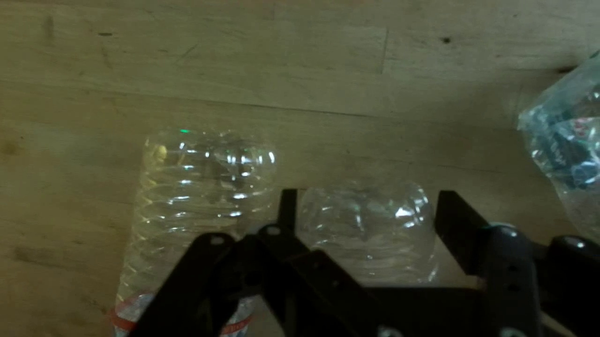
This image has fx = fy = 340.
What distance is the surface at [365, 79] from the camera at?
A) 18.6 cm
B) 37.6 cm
A)
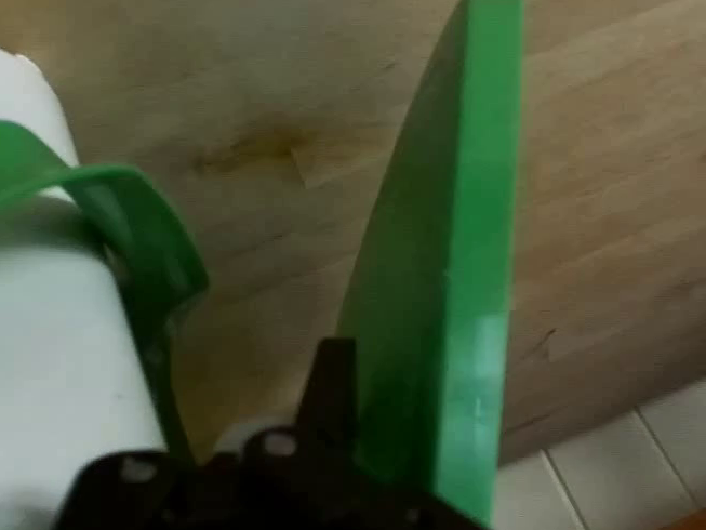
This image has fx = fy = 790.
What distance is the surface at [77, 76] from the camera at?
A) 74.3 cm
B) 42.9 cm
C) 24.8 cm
C)
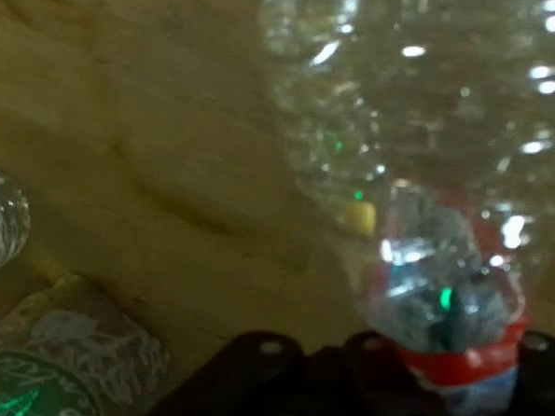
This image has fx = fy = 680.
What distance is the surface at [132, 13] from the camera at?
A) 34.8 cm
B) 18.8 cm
A)
